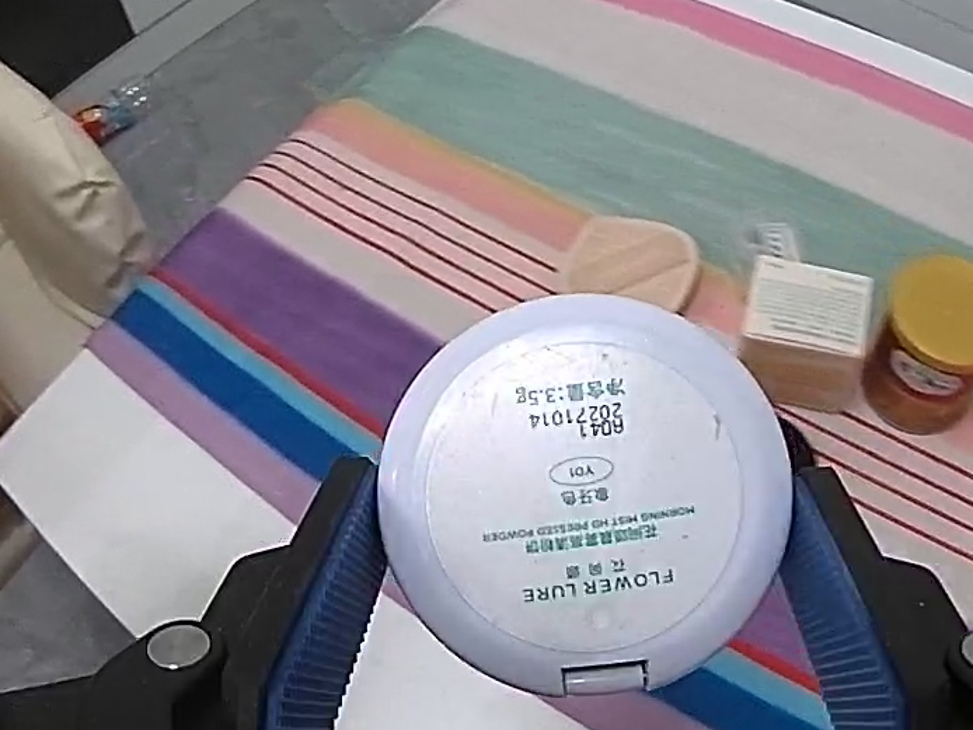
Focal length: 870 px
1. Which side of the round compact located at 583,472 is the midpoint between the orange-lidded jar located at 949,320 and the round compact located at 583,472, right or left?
Right.
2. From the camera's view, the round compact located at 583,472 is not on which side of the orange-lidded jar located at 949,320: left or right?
Right.
